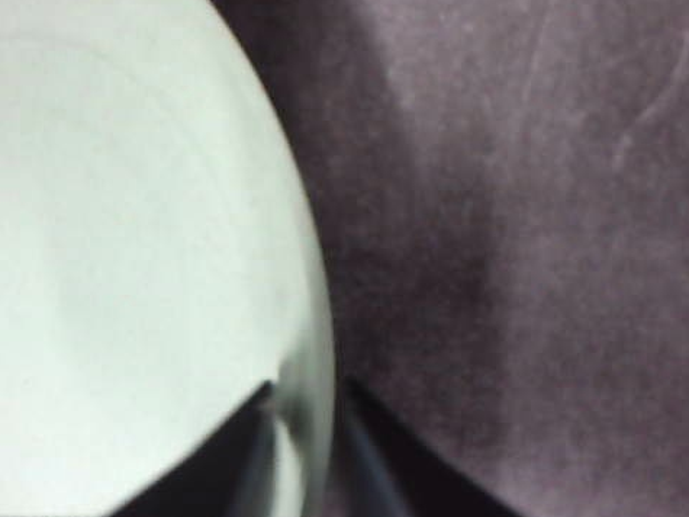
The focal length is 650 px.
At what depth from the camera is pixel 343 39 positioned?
5.33 inches

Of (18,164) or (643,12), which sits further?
(18,164)

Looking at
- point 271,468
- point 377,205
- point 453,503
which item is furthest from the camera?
point 377,205

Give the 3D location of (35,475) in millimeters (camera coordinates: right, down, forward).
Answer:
(-79, 56, 164)

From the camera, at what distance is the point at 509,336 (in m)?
0.127

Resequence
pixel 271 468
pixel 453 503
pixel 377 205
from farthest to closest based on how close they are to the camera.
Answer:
pixel 377 205 > pixel 271 468 > pixel 453 503

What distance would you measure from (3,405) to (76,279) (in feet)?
0.140

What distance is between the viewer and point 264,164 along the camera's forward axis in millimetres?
136

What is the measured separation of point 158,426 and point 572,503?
89mm

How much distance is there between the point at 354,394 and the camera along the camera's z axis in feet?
0.396

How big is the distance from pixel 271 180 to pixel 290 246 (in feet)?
0.047

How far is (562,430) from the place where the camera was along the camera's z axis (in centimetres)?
12.5

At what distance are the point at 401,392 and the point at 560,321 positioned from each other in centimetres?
3.5

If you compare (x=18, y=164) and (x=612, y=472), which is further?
(x=18, y=164)

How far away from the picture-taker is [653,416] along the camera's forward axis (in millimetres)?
119

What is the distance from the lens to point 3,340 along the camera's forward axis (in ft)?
0.531

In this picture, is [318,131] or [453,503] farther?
[318,131]

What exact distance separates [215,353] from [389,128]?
61 millimetres

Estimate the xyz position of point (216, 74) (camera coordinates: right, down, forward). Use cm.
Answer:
(-2.7, -3.8, 13.7)

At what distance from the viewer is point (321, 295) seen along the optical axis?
5.41 inches

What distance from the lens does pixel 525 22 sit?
0.122m

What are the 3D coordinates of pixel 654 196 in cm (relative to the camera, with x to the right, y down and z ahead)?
(5.3, -1.1, 11.6)
